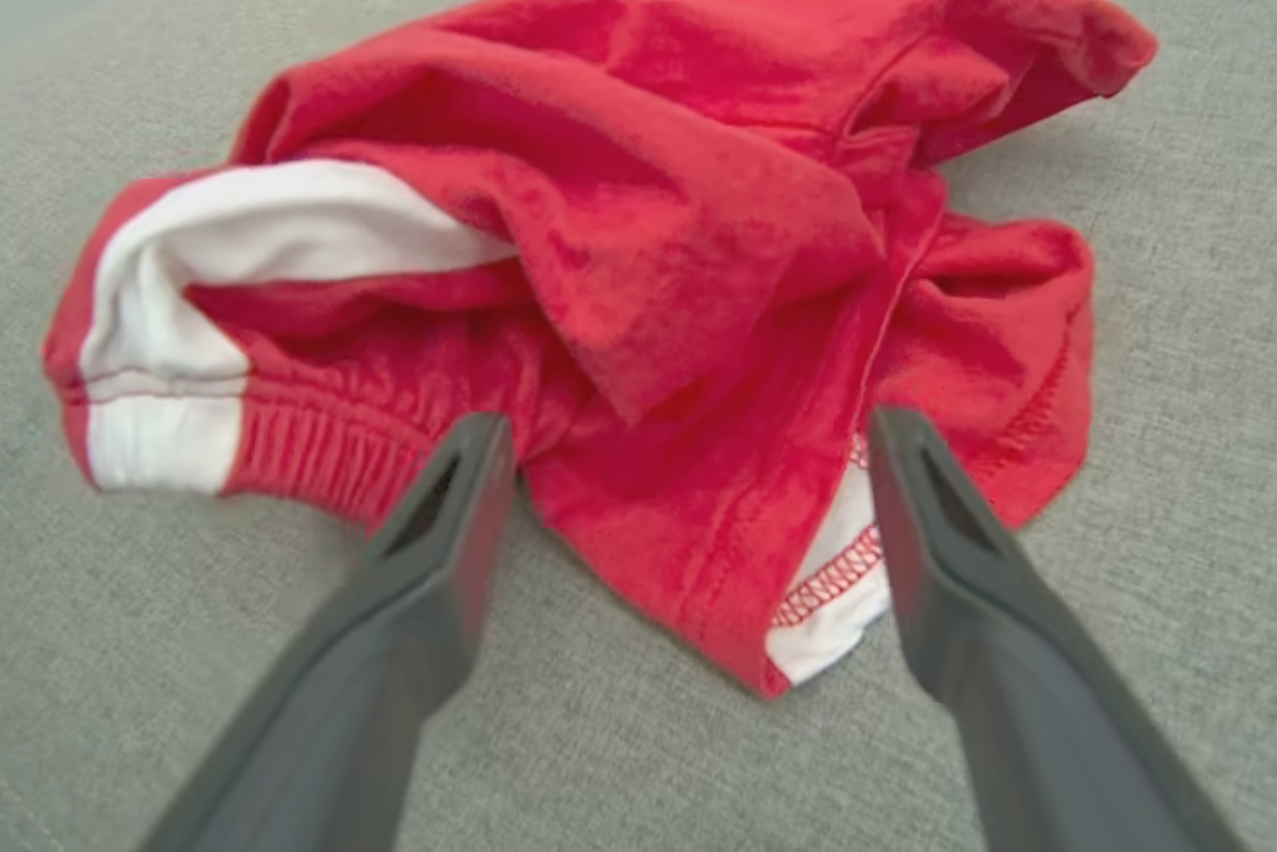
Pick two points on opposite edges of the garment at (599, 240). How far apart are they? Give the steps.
Actual size ≈ 17.5 cm
Endpoints: (241, 129), (1087, 393)
Size in pixels = √((1087 − 241)² + (393 − 129)²) = 886 px
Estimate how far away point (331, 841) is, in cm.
6.2
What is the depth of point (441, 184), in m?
0.147
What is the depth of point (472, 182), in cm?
14.8
